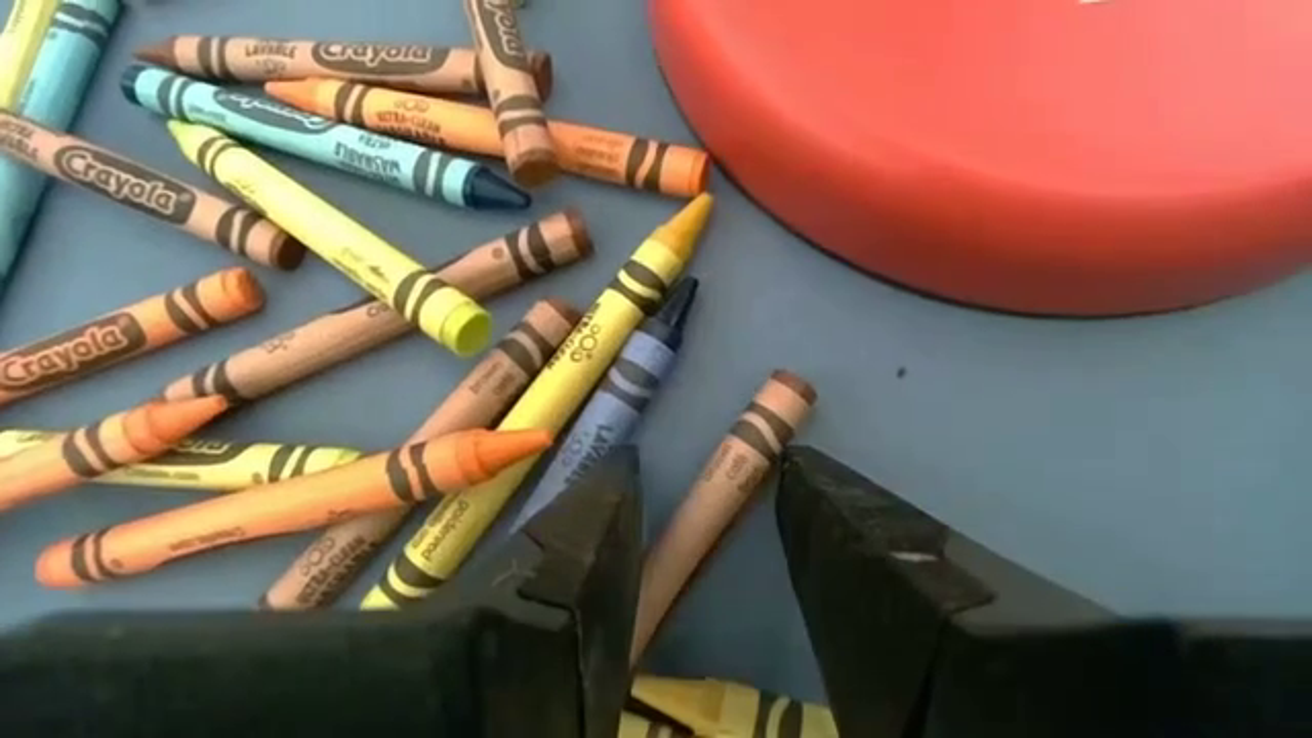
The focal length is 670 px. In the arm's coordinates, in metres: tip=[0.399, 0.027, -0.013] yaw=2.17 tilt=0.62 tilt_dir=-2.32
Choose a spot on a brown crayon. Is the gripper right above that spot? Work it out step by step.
Brown crayon: pixel (716, 493)
Where the gripper would land: (722, 482)
Gap right in the picture ≈ 0.000 m
Gap up in the picture ≈ -0.002 m
Picture right, in the arm's axes = (cos(yaw), sin(yaw)) = (cos(2.17), sin(2.17)) = (-0.564, 0.826)
Picture up, in the arm's axes = (-sin(yaw), cos(yaw)) = (-0.826, -0.564)
Move = gap right · picture right + gap up · picture up = 0.000 · (-0.564, 0.826) + (-0.002) · (-0.826, -0.564) = (0.002, 0.001) m
New position = tip + move = (0.399, 0.027) + (0.002, 0.001) = (0.401, 0.028) m
Length of the move = √(0.002² + 0.001²) = 0.002 m
Lined up (within 0.02 m)? 0.002 < 0.02, so yes
